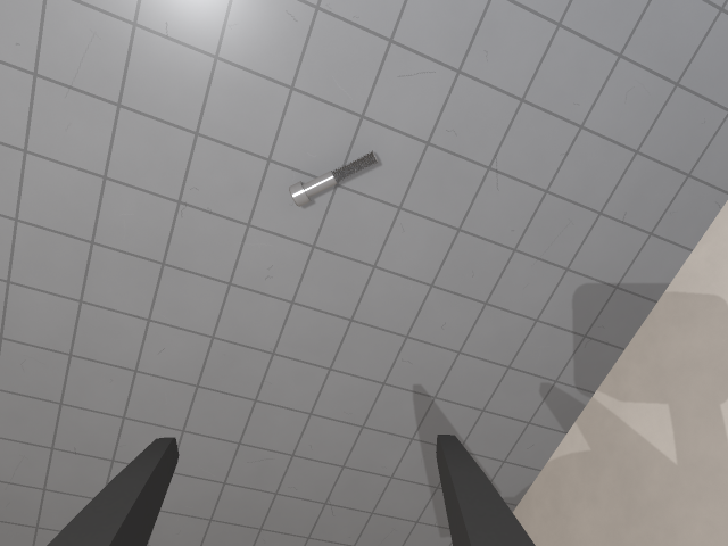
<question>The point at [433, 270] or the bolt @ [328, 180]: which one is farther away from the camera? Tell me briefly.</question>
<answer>I'd go with the point at [433, 270].</answer>
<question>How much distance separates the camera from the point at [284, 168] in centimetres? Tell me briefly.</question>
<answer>It's roughly 32.9 cm from the lens.</answer>
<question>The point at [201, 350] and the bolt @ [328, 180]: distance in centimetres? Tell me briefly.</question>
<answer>Roughly 17.4 cm.</answer>
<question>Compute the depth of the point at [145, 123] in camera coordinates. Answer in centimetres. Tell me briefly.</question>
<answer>The depth is 30.8 cm.</answer>
